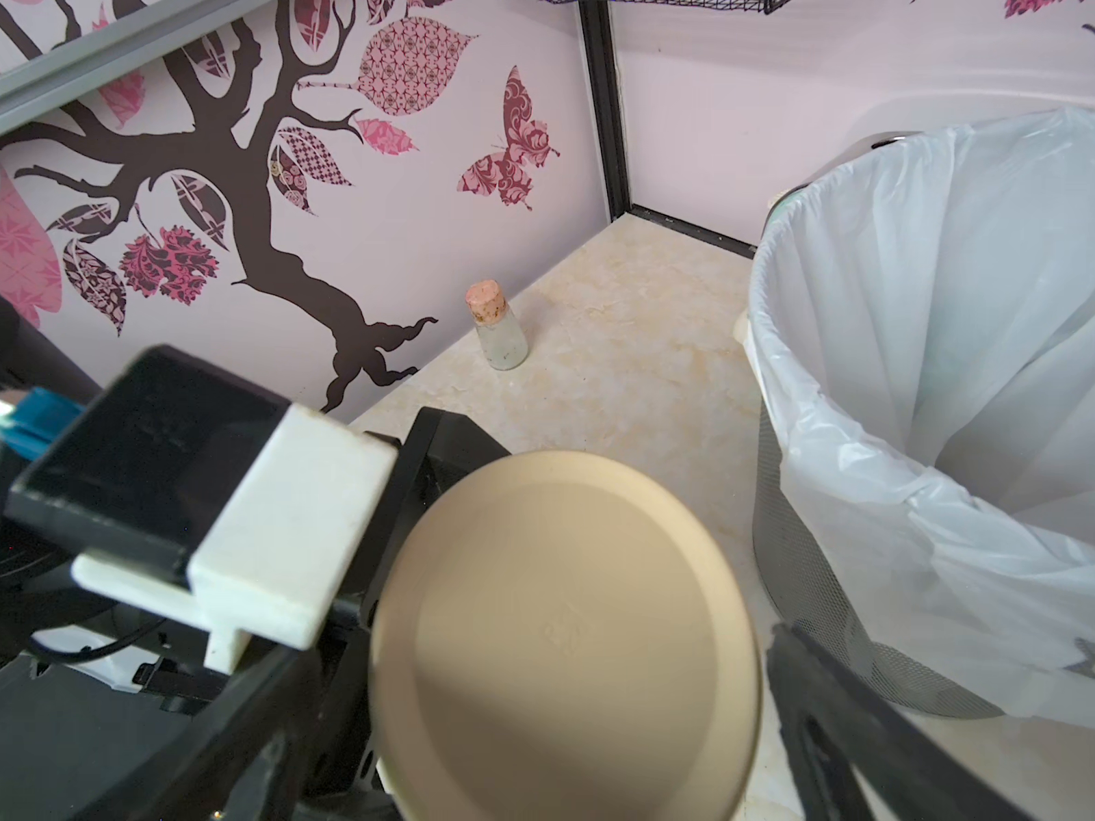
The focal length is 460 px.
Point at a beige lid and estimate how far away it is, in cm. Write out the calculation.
Position in the image: (567, 671)
Edges: (373, 636), (753, 636)
Apparent span = 753 − 373 = 380 px
Real span ≈ 8.1 cm
Depth = focal length × real span / apparent span = 460 × 8.1 / 380 = 9.8 cm
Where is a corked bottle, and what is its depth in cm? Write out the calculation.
Position in the image: (499, 329)
Edges: (479, 283), (513, 367)
Apparent span = √((513 − 479)² + (367 − 283)²) = 91 px
Real span ≈ 11.9 cm
Depth = focal length × real span / apparent span = 460 × 11.9 / 91 = 60.2 cm
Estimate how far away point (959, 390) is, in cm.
33.4
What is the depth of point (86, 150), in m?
0.437
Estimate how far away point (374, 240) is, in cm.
63.7
